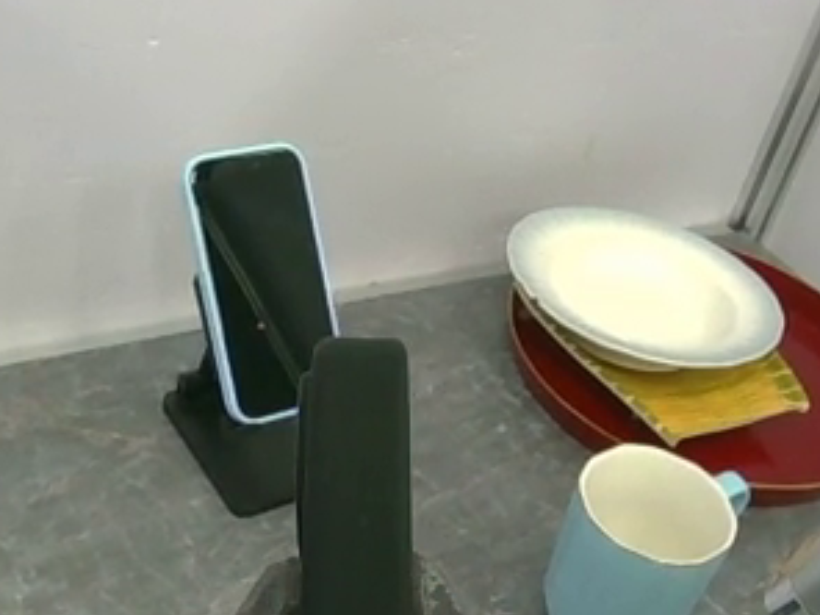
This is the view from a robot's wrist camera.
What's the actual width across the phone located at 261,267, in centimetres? Roughly 7.5 centimetres.
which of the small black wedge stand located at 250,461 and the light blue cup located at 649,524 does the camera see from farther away The small black wedge stand.
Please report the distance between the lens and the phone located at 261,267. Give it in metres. Roughly 0.607 metres.
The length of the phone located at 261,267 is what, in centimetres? Roughly 15.1 centimetres.
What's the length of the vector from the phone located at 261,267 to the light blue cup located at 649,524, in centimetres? Roughly 25.3 centimetres.
